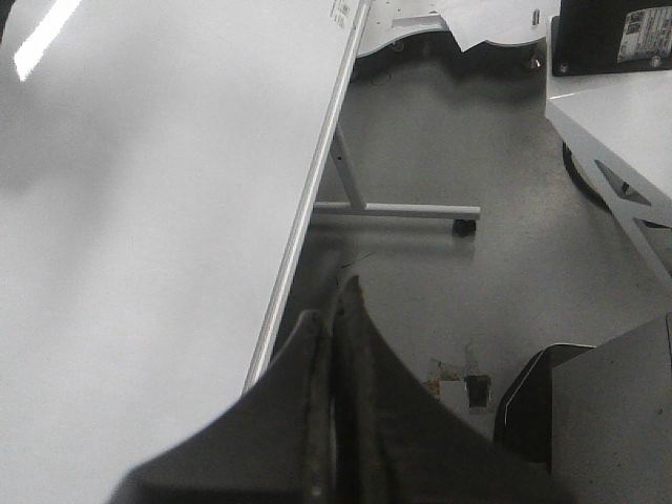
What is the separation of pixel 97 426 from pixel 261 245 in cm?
19.9

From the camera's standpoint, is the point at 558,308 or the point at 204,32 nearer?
the point at 204,32

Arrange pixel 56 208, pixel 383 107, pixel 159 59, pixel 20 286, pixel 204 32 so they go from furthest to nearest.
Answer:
pixel 383 107, pixel 204 32, pixel 159 59, pixel 56 208, pixel 20 286

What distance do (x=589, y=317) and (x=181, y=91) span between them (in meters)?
1.004

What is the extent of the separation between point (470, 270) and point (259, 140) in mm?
867

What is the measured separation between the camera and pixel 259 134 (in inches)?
20.04

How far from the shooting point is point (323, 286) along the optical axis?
133.3cm

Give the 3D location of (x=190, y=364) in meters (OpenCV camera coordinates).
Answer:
(-0.120, 0.111, 0.423)

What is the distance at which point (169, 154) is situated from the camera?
44.0 cm

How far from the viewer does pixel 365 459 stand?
2.72 inches

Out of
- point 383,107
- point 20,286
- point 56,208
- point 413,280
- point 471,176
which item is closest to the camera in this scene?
point 20,286

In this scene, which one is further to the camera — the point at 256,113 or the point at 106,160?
the point at 256,113

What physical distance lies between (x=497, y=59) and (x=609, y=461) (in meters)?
1.302

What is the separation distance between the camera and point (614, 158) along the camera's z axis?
42.5 cm

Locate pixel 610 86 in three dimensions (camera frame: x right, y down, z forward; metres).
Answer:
(0.230, -0.119, 0.436)

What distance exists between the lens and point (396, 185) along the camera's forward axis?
4.765ft

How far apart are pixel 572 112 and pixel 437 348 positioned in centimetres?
81.9

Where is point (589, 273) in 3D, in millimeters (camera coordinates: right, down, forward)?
(572, 101, 1176)

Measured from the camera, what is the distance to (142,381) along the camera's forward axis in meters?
0.395

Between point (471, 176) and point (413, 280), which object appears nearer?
point (413, 280)

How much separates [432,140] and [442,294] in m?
0.498

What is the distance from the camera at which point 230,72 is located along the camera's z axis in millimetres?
498

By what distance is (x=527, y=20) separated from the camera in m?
1.458
